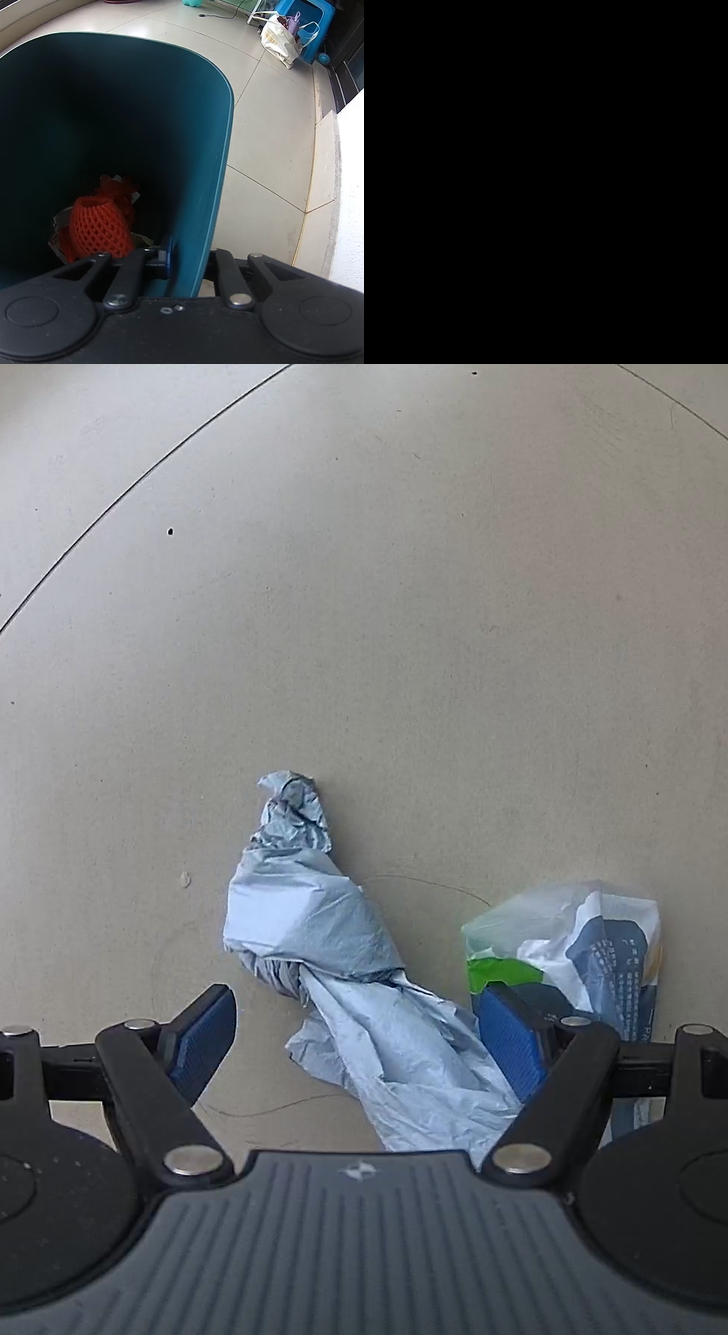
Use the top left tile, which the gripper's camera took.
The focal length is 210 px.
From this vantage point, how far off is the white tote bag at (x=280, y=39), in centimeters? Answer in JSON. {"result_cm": 67.9}
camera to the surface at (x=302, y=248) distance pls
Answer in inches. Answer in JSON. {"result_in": 14.6}
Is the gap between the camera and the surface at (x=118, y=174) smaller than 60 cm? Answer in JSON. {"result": true}
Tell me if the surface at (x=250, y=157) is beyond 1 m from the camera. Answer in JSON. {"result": false}
